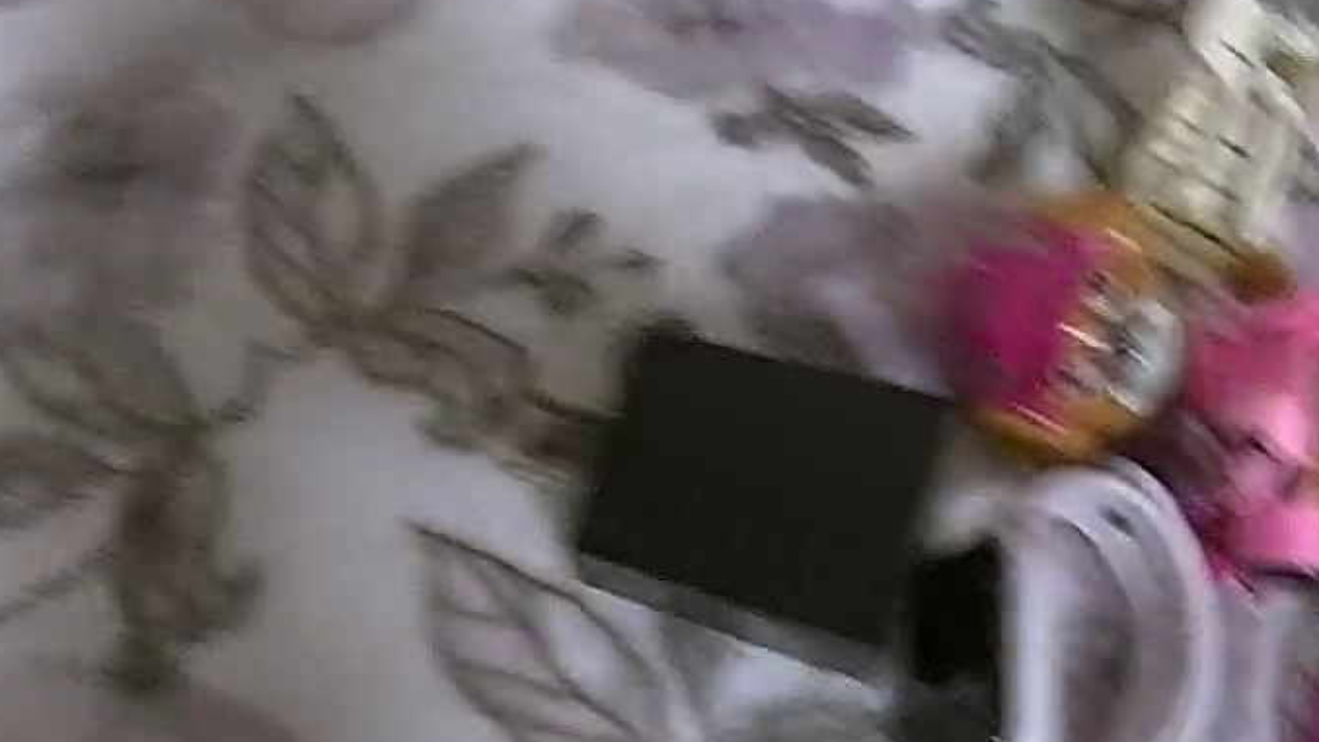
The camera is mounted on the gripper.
Could you tell me whether the black box at (766, 511) would fit into a gap 3cm wide? no
How far does the camera sit from the pink watch at (1312, 443), in centimeters? Tell me briefly. The pink watch at (1312, 443) lies at roughly 16.4cm from the camera.
what depth is the black box at (766, 511) at
In centimeters, please. Tell me briefly. The estimated depth of the black box at (766, 511) from the camera is 17.6cm.
Compute the norm of the vector from the pink watch at (1312, 443) to the black box at (766, 511). In centimeters, please. Tell me briefly. Between the pink watch at (1312, 443) and the black box at (766, 511), the distance is 8.4cm.
